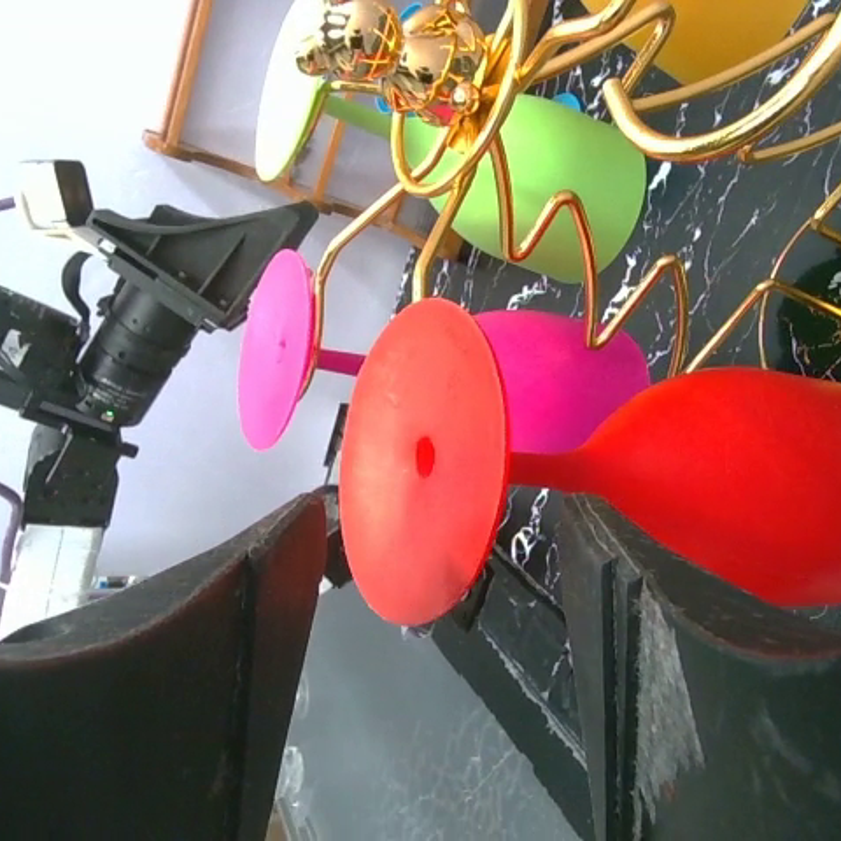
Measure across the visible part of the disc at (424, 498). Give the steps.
Physical span ≈ 7.2 cm
Endpoints: (424, 302), (424, 622)
Span in pixels = 622 - 302 = 320 px
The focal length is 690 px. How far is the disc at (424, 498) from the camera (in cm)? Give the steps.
Depth = focal length × physical span / span in pixels = 690 × 7.2 / 320 = 15.5 cm
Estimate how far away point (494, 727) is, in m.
0.606
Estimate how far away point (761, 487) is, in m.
0.187
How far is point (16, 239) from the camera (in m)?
0.698
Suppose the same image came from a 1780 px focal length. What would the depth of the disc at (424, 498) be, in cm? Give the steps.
Depth = focal length × physical span / span in pixels = 1780 × 7.2 / 320 = 40.0 cm
